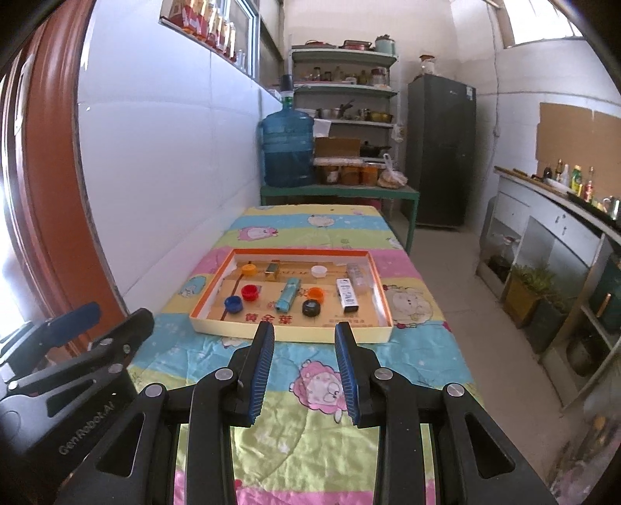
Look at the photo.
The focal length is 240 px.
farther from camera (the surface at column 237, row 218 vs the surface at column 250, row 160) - the surface at column 250, row 160
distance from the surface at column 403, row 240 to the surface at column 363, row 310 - 1658 mm
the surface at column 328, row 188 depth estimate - 1131 mm
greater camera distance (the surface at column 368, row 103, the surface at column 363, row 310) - the surface at column 368, row 103
